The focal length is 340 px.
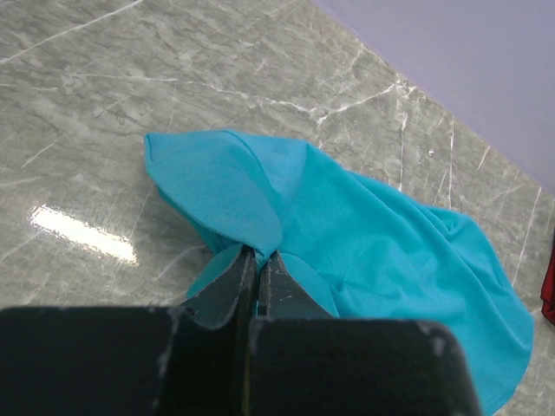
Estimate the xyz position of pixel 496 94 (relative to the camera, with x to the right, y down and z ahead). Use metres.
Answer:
(0.315, -0.166, 0.480)

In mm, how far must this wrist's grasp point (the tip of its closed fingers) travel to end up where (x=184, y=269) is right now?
181

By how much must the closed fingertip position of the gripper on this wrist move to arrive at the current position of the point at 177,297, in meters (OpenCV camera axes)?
(-0.082, 0.060, 0.152)

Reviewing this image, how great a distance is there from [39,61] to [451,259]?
1.606 ft

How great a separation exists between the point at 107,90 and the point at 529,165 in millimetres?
651

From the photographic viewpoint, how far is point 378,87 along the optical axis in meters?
0.471

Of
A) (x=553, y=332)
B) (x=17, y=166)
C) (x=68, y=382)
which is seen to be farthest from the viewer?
(x=553, y=332)

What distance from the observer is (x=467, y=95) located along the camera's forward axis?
0.498 m

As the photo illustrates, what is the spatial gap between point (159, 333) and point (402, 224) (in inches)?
15.92

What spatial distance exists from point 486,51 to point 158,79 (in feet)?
1.330

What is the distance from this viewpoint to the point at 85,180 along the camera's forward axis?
28.7 cm

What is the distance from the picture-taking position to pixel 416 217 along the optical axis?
1.365 ft

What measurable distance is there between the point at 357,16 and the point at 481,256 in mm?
372

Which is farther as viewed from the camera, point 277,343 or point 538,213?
point 538,213

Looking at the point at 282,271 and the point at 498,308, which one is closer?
the point at 282,271

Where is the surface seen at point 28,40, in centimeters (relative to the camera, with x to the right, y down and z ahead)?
(-21.3, -14.6, 28.8)

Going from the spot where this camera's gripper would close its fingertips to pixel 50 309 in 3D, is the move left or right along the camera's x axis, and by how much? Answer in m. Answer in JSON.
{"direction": "left", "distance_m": 0.017}

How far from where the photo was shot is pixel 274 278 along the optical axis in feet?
0.330

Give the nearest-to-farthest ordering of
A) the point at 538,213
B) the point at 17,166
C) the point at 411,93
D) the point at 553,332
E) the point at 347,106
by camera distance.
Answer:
the point at 17,166 < the point at 347,106 < the point at 411,93 < the point at 553,332 < the point at 538,213

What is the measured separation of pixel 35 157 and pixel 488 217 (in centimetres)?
58.9

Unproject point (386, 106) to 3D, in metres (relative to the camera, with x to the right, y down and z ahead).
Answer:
(0.153, -0.145, 0.469)

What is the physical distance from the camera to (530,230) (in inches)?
22.47

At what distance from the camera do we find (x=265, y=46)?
0.398 meters

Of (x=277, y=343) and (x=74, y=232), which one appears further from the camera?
(x=74, y=232)

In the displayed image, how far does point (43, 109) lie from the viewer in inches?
11.15

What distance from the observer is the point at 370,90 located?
1.516 feet

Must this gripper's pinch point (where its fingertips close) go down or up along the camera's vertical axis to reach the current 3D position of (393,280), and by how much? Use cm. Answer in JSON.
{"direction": "down", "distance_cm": 6.3}
